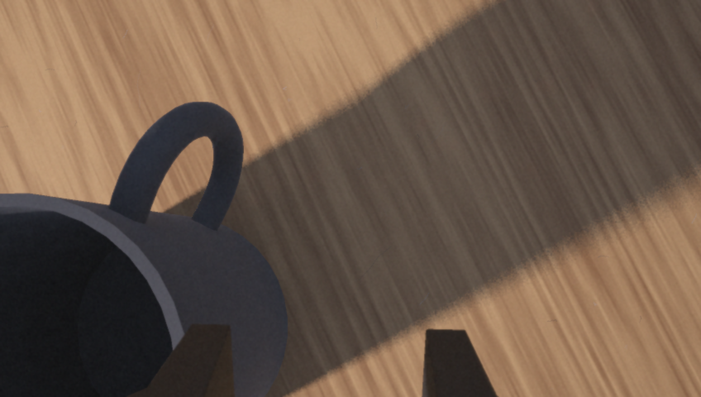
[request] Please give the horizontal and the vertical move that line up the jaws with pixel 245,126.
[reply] That's 4.0 cm left and 1.2 cm up.
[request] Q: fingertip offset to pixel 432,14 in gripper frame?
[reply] Shift 3.2 cm right, 5.3 cm up and 15.3 cm forward.
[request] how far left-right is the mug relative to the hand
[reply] 9.2 cm left, approximately.
